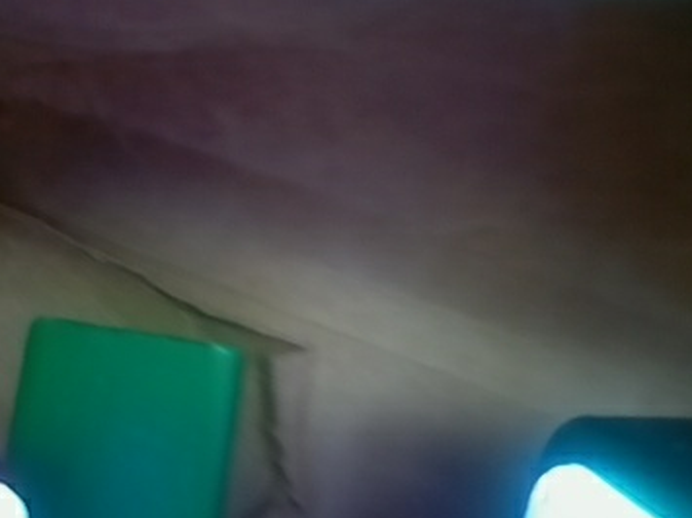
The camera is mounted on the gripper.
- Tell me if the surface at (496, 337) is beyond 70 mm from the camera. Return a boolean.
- true
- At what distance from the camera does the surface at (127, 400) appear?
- 9.0 cm
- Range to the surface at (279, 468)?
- 10.5 cm
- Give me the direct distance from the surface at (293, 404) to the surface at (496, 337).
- 3.6 cm
